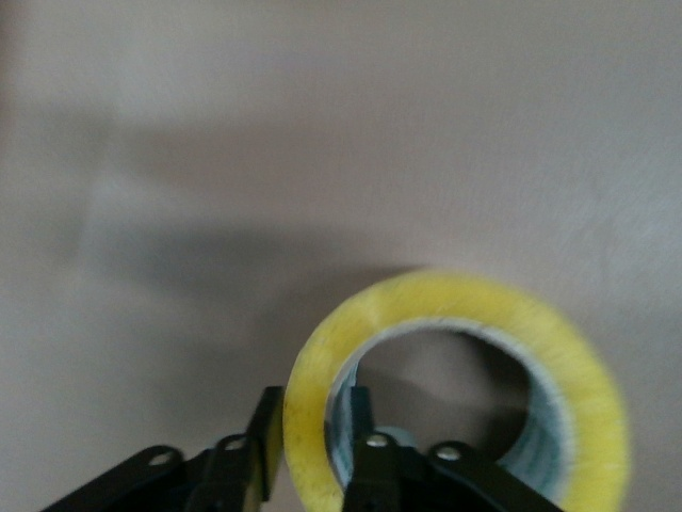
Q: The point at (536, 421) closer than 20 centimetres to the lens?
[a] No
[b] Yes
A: b
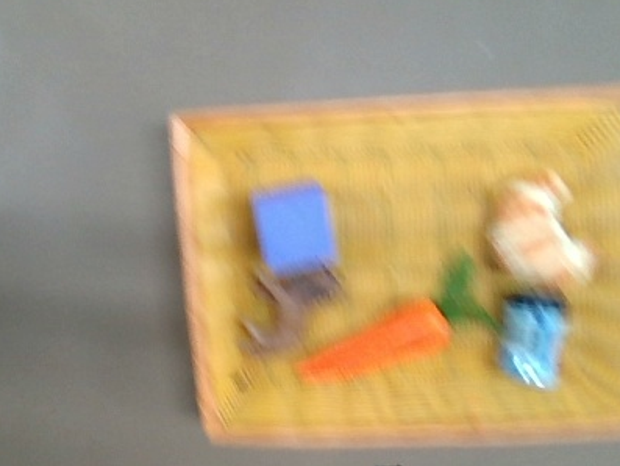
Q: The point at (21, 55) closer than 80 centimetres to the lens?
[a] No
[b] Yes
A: b
